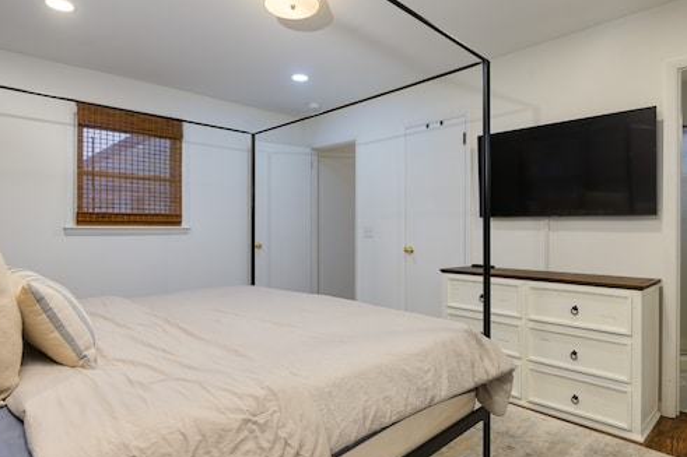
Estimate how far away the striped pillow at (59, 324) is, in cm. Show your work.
Opposite edges: (11, 270), (92, 365)
True span ~ 37.3 cm
Span in pixels = sqrt((92 - 11)**2 + (365 - 270)**2) = 125 px
Focal length ~ 420 px
Distance from the camera = focal length * true span / span in pixels = 420 * 37.3 / 125 = 125.3 cm
